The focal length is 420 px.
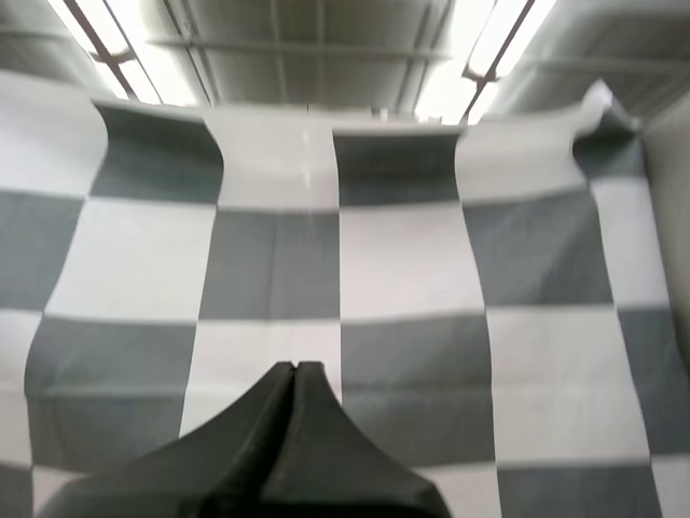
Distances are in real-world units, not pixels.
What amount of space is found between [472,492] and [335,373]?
178 mm

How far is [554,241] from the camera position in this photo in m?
0.50

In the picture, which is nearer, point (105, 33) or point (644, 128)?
point (644, 128)

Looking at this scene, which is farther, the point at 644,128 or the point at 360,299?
the point at 644,128

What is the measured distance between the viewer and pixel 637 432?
43.7cm

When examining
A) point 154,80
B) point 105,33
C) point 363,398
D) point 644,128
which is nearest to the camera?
point 363,398

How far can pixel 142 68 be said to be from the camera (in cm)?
186.2

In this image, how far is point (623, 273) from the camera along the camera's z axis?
0.48 meters

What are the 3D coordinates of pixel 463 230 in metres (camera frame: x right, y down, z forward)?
(0.138, -0.039, 0.501)

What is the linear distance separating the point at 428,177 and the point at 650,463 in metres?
0.39

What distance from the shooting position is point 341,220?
1.647ft

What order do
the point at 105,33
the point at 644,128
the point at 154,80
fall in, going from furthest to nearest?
the point at 154,80 → the point at 105,33 → the point at 644,128

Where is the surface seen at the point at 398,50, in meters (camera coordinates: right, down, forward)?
(0.210, -0.883, 1.720)

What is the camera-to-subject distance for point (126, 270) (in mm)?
457

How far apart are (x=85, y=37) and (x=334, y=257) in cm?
182.6

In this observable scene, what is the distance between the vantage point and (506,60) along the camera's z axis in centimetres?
157.2

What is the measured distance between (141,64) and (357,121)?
1809mm

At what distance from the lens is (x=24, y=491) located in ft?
1.31

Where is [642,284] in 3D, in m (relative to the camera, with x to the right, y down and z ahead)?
(0.341, 0.024, 0.479)

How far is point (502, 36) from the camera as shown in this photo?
1.48 metres

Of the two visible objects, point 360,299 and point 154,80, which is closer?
point 360,299

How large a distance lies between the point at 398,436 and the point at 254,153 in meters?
0.36

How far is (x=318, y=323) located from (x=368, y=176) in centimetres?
18.9
